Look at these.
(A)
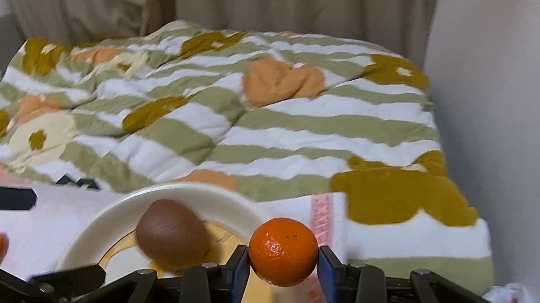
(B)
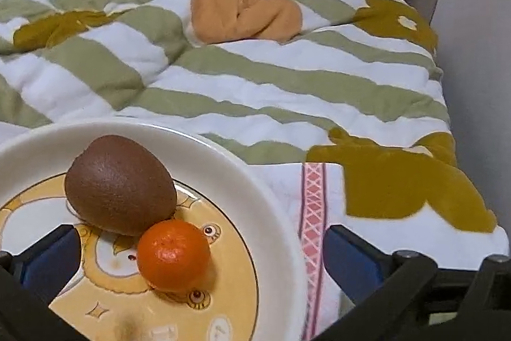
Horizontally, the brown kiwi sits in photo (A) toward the left.
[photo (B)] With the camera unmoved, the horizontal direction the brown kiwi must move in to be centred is right.
